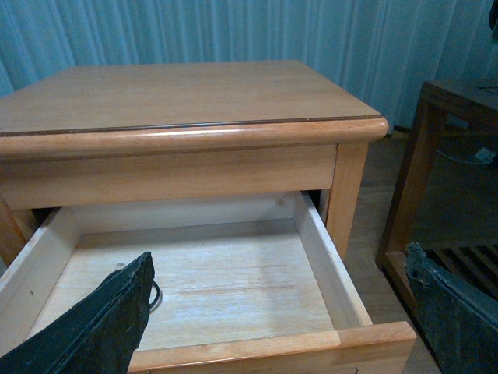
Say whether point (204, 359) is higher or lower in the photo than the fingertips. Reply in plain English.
In the photo, point (204, 359) appears lower than the fingertips.
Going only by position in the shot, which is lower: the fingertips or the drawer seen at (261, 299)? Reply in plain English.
In the shot, the drawer seen at (261, 299) appears lower than the fingertips.
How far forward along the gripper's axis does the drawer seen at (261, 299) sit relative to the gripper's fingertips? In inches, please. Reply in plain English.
The along-axis distance from the fingertips to the drawer seen at (261, 299) works out to 7.0 inches.
